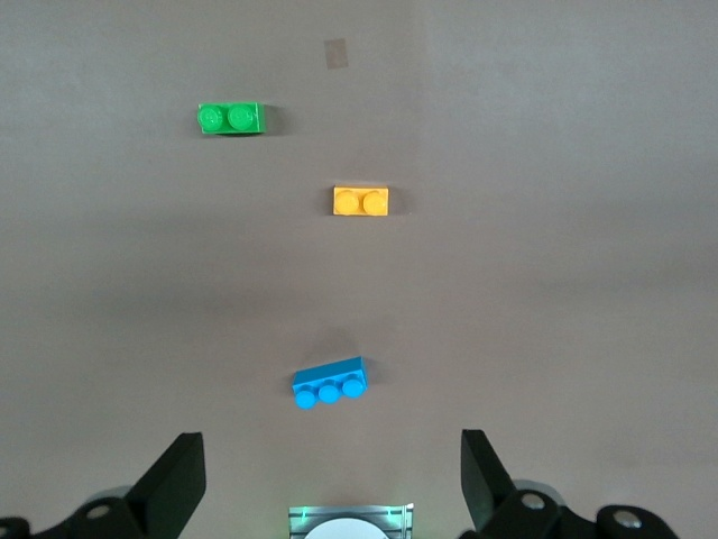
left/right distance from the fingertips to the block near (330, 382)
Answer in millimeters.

left: 32 mm

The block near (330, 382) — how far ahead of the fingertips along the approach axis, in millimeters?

393 mm

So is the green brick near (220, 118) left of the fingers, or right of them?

left

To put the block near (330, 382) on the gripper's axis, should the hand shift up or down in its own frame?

down

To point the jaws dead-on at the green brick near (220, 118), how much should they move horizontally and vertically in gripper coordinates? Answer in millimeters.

left: 138 mm, then up: 198 mm

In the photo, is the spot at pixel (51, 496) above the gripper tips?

no

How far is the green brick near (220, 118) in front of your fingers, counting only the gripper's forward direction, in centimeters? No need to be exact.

30 cm

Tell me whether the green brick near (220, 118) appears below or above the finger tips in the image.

above

